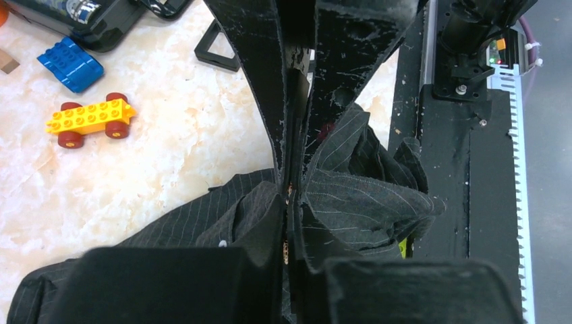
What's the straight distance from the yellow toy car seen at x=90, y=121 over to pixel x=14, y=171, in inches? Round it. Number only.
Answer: 5
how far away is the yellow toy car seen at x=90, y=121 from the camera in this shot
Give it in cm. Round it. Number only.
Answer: 38
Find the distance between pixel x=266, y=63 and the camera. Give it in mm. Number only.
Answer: 92
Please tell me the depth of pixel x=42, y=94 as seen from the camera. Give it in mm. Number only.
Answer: 442
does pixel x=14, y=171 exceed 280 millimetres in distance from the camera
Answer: yes
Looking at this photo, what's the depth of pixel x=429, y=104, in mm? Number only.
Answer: 396
